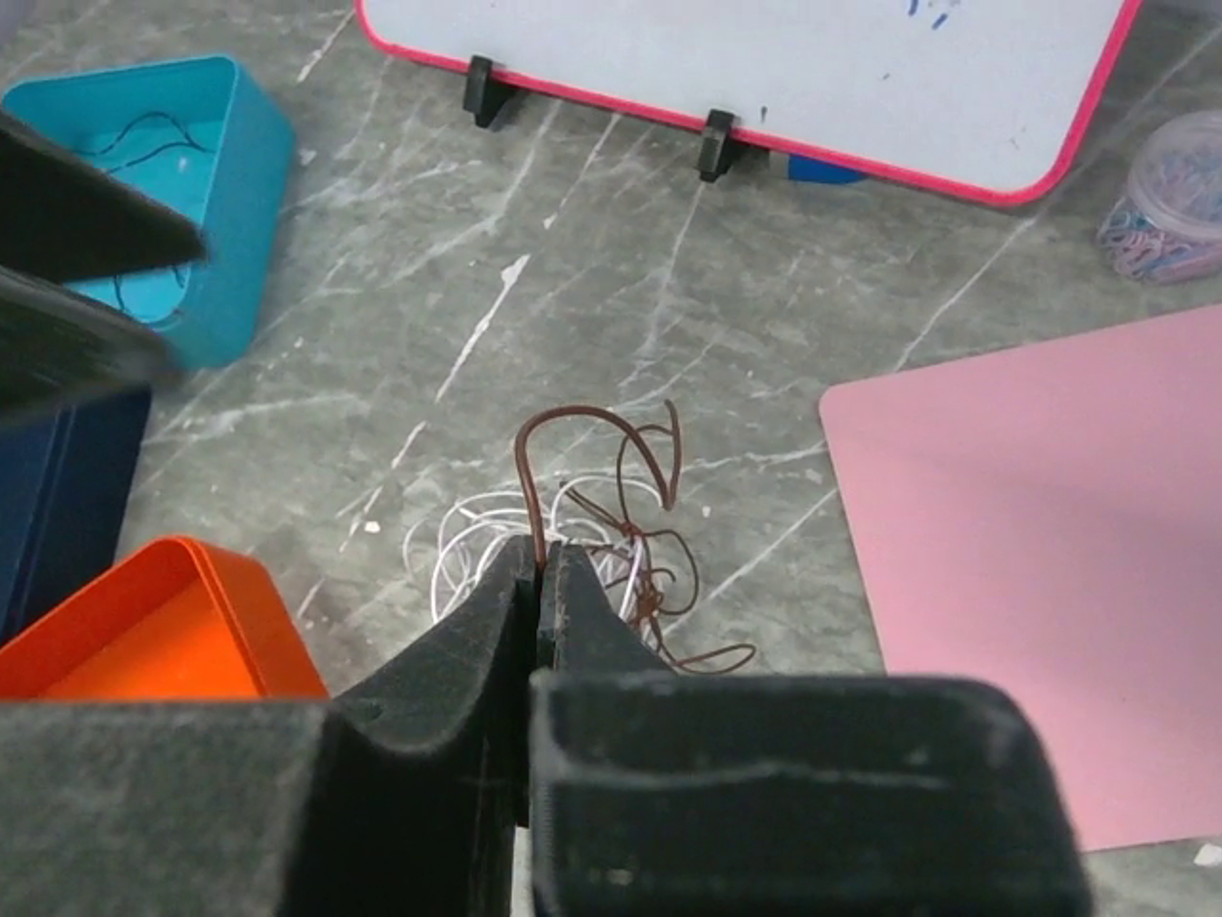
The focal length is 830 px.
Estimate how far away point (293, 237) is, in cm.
52.0
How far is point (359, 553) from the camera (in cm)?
44.3
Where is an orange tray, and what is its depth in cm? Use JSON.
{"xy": [176, 631], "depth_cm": 45.1}
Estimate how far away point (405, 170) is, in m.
0.516
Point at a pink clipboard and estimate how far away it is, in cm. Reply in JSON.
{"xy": [1110, 482], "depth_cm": 36.9}
